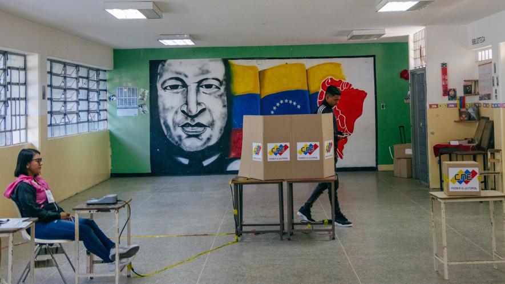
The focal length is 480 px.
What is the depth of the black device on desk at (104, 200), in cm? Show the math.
Edges: (86, 201), (118, 199)
Actual span ≈ 26.8 cm
Span in the image = √((118 - 86)² + (201 - 199)²) = 32 px
Distance from the camera = focal length · actual span / span in the image = 480 · 26.8 / 32 = 402.0 cm
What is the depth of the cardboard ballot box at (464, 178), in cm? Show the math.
Edges: (442, 178), (480, 178)
Actual span ≈ 31.8 cm
Span in the image = 480 - 442 = 38 px
Distance from the camera = focal length · actual span / span in the image = 480 · 31.8 / 38 = 401.7 cm
